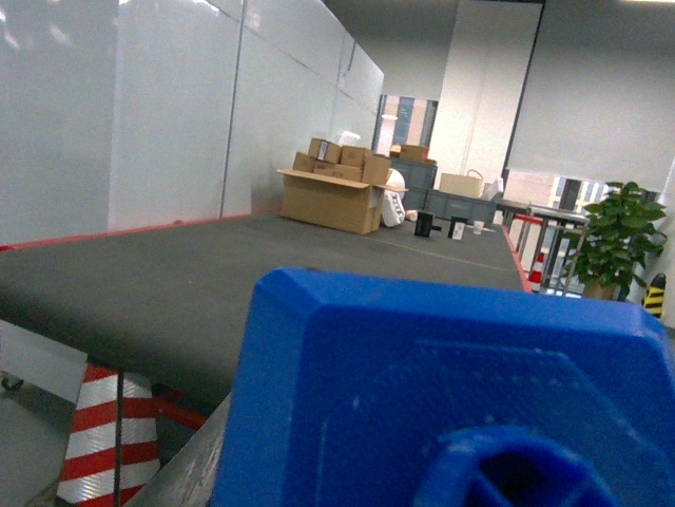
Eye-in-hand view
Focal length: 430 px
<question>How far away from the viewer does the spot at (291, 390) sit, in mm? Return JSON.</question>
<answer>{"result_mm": 66}</answer>
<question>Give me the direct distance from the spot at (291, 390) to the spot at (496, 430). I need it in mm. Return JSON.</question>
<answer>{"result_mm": 34}</answer>
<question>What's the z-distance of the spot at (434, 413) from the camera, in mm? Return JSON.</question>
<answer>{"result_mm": 71}</answer>
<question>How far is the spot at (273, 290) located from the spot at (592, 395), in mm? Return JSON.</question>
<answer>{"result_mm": 60}</answer>
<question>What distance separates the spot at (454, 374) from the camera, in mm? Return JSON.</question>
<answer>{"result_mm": 74}</answer>
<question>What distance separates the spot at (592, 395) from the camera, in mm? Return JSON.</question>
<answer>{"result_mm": 75}</answer>
